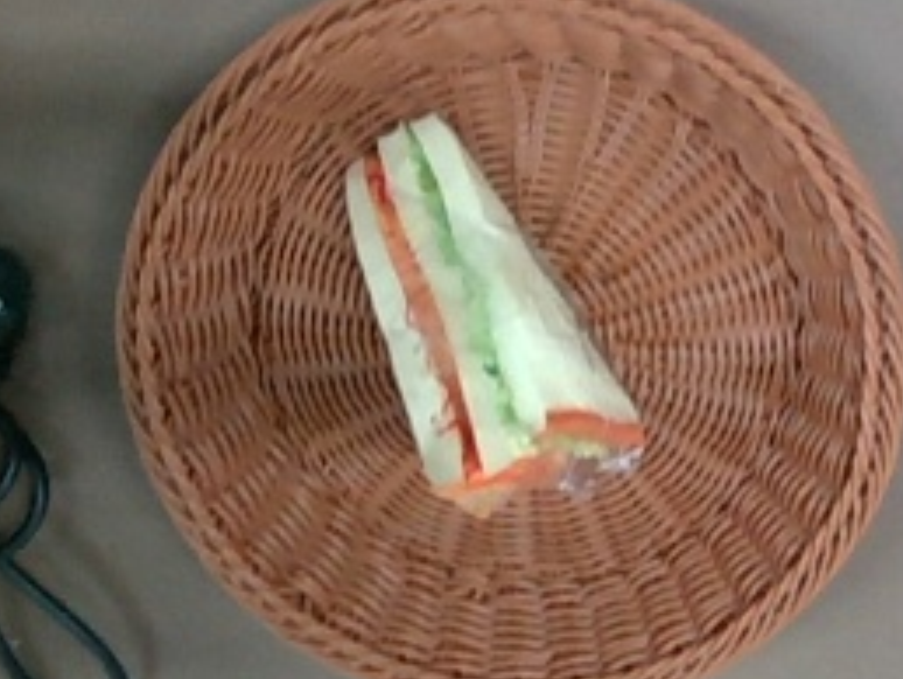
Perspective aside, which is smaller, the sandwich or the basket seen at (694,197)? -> sandwich
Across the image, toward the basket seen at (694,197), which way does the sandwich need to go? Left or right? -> right
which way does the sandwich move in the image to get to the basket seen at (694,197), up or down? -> up
